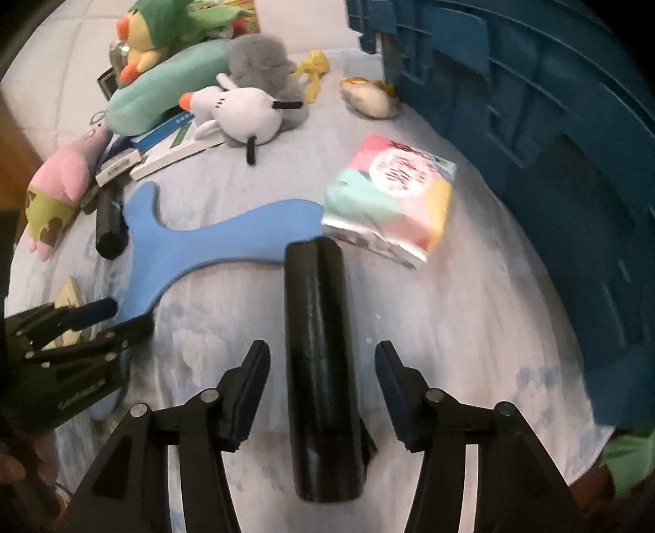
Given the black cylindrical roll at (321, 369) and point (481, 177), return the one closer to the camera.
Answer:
The black cylindrical roll at (321, 369)
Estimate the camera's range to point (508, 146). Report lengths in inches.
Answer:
About 4.3 inches
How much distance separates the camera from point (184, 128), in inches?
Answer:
About 10.7 inches
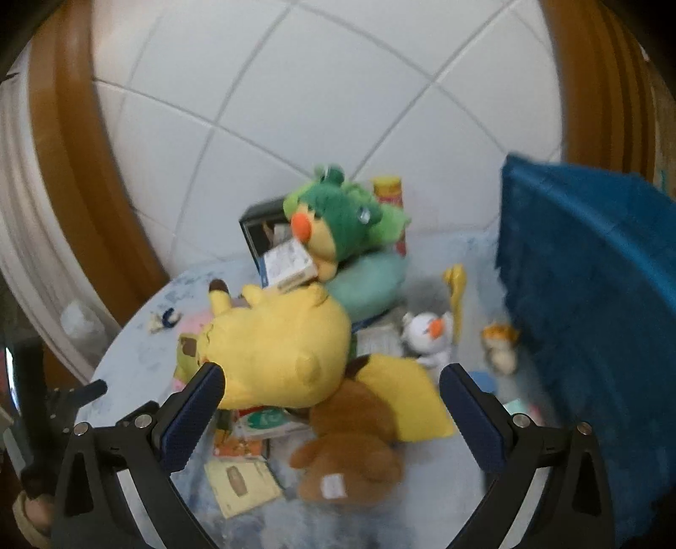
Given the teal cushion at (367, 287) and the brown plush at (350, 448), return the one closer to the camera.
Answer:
The brown plush
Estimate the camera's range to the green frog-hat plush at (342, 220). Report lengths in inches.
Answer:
About 13.1 inches
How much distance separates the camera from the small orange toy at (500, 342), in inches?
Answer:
About 13.5 inches
